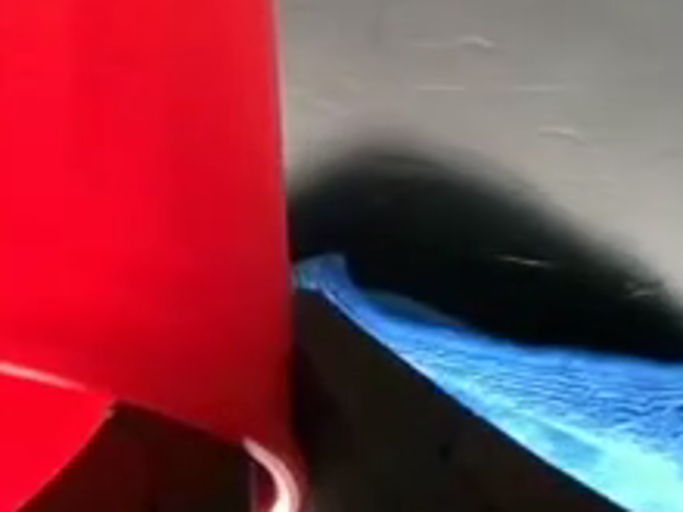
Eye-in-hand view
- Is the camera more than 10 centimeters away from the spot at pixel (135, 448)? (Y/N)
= N
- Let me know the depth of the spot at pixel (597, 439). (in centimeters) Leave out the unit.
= 23.9
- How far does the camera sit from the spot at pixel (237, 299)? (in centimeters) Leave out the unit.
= 8.1
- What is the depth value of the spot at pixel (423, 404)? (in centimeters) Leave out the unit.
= 8.0
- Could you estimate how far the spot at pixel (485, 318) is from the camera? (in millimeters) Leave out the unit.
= 238
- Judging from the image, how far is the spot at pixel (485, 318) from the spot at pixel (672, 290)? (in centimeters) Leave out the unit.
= 3.9
